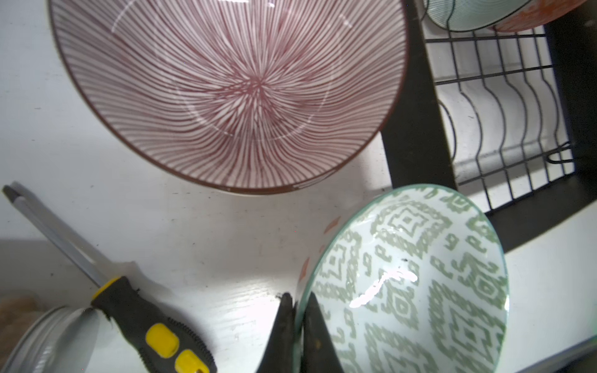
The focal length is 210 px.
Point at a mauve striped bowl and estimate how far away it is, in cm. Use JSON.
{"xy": [249, 92], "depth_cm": 11.3}
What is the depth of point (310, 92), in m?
0.11
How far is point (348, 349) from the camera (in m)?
0.12
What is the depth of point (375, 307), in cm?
13.6
